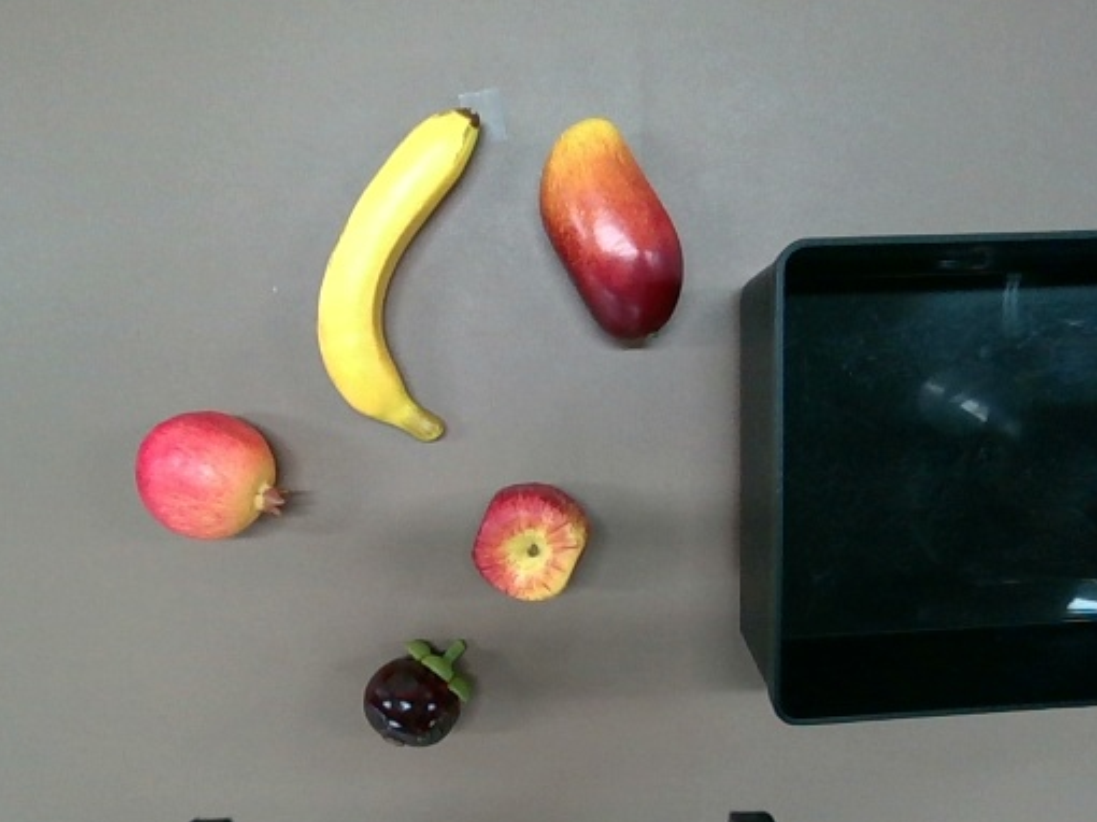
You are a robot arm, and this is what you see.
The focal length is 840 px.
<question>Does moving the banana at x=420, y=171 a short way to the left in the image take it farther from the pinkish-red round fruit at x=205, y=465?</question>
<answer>No</answer>
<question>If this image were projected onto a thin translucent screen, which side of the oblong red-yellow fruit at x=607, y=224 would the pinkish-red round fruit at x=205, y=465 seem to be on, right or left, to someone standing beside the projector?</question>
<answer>Left</answer>
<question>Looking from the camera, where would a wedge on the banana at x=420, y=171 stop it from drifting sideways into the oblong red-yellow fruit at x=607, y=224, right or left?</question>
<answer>Right</answer>
